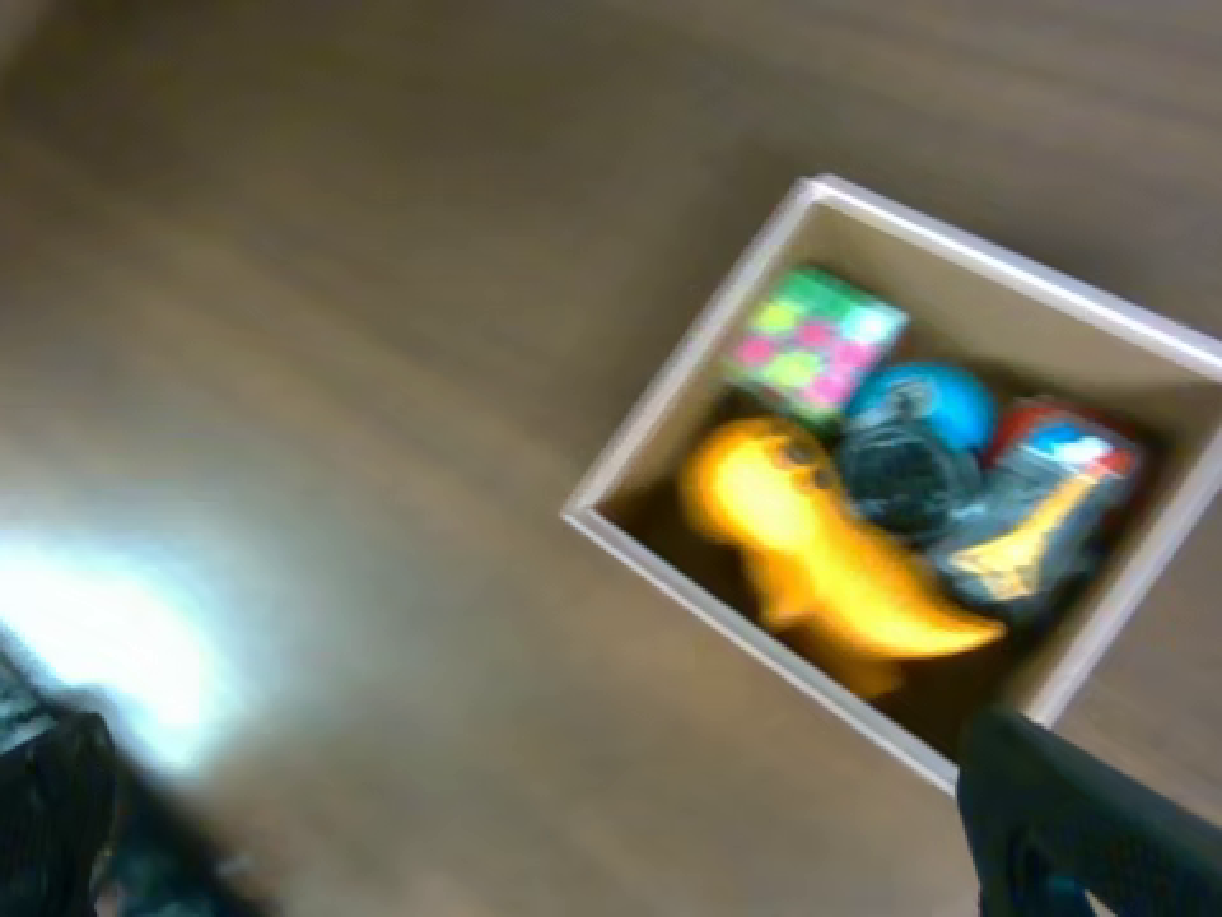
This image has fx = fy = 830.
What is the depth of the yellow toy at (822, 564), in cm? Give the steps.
Physical size ≈ 12.4 cm
Edge pixels: (703, 448), (914, 655)
Apparent size = √((914 − 703)² + (655 − 448)²) = 296 px
Depth = focal length × physical size / apparent size = 830 × 12.4 / 296 = 34.8 cm
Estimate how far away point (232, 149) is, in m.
0.631
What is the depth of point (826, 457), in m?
0.387
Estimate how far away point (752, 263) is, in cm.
36.8
